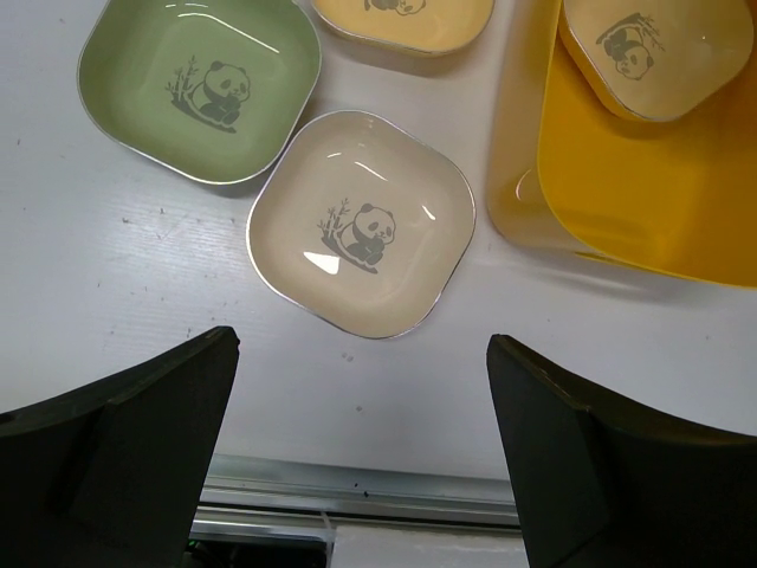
The depth of the yellow plate seen at column 429, row 28 is 36.3 centimetres.
For the fingertips to be even with the cream panda plate seen at column 361, row 225, the arm must advance 18.1 centimetres.
Measured along the approach axis, the fingertips are short of the green plate seen at column 201, row 85 by 24.8 centimetres.
Compared with the fingertips, the green plate seen at column 201, row 85 sits off to the side by 12.7 centimetres left.
With respect to the gripper tips, the lateral displacement of the yellow plate seen at column 429, row 28 is 4.4 centimetres right.
